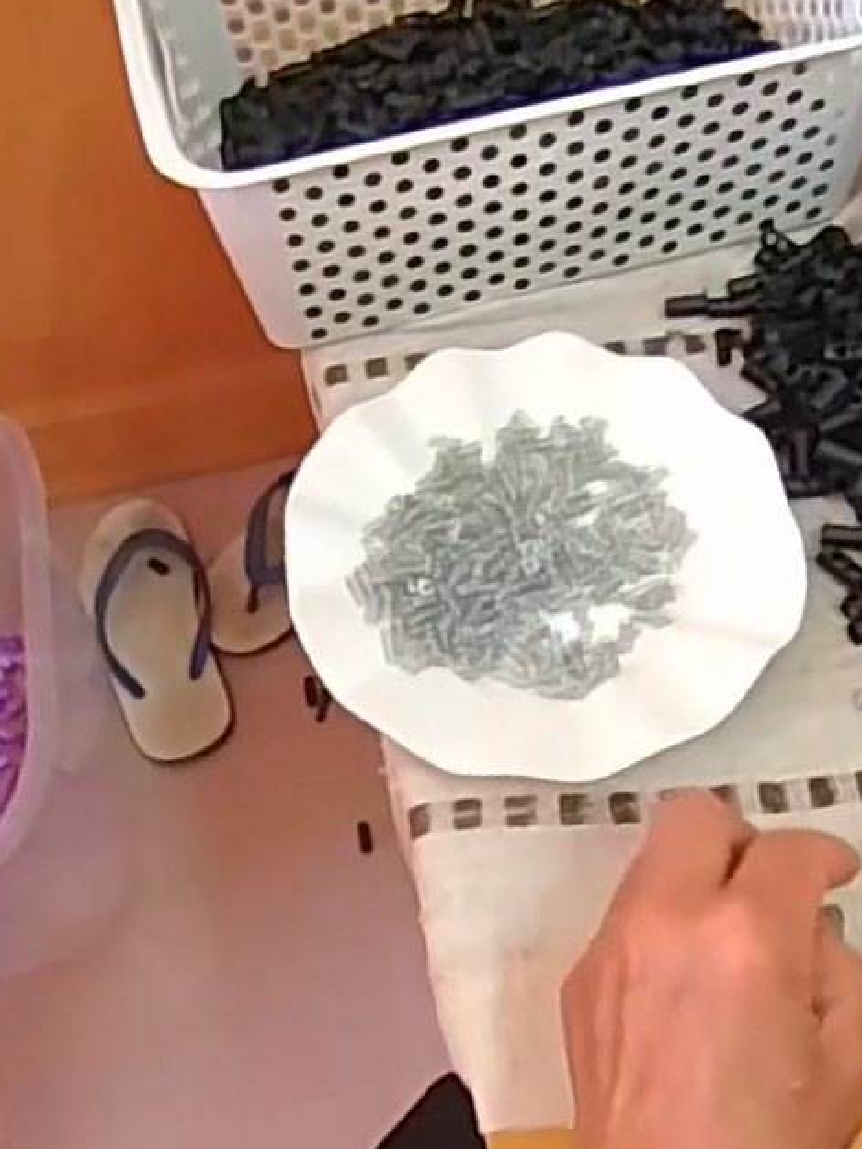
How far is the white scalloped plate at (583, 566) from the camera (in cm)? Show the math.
Opposite edges: (286, 560), (805, 560)
Physical size ≈ 19.6 cm
Size in pixels = 805 − 286 = 519 px
Focal length ≈ 1290 px
Distance = focal length × physical size ÷ size in pixels = 1290 × 19.6 ÷ 519 = 48.7 cm
